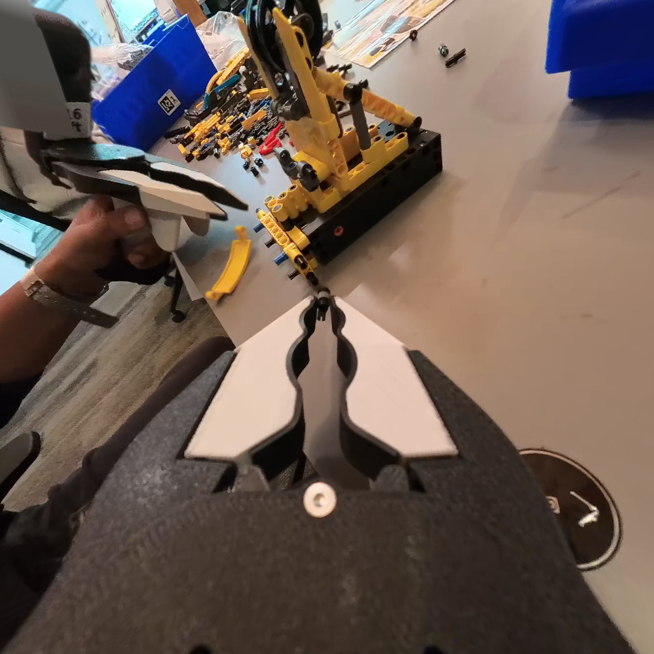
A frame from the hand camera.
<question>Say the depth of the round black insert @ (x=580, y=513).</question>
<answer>9.1 cm</answer>
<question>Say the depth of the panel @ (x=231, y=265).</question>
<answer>24.9 cm</answer>
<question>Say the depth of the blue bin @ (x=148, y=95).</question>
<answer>58.5 cm</answer>
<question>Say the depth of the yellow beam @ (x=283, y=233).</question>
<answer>18.4 cm</answer>
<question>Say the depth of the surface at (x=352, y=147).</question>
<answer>17.3 cm</answer>
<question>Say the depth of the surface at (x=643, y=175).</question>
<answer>13.0 cm</answer>
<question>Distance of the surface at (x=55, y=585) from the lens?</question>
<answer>4.7 cm</answer>
